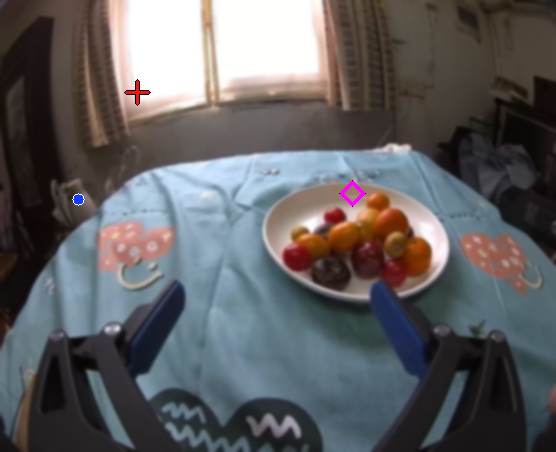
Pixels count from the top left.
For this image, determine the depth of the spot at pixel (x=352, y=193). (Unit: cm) 38.7
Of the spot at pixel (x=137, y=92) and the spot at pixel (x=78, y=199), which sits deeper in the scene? spot at pixel (x=137, y=92)
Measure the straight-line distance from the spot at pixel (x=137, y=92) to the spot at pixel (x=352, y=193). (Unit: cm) 126.4
